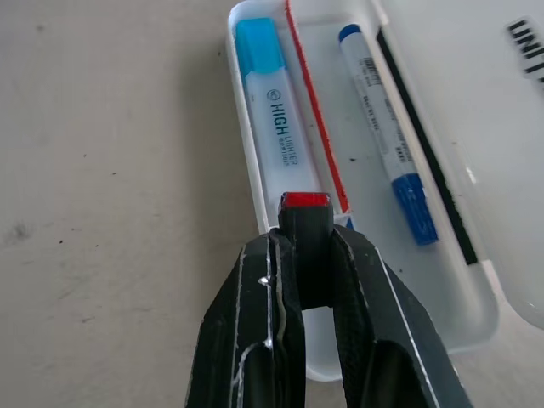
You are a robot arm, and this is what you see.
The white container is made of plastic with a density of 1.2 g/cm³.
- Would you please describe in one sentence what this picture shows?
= A black gripper holds a dark object with a red top above a white container that holds a highlighter with a light blue cap and a white marker with blue ends.
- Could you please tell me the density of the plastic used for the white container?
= The plastic has a density of 1.2 g/cm³.
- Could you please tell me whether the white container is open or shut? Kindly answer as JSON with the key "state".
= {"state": "open"}
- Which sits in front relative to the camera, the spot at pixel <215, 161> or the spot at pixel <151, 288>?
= spot at pixel <151, 288>
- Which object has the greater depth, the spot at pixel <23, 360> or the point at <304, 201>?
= spot at pixel <23, 360>
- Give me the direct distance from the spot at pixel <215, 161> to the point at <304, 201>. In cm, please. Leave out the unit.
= 9.5
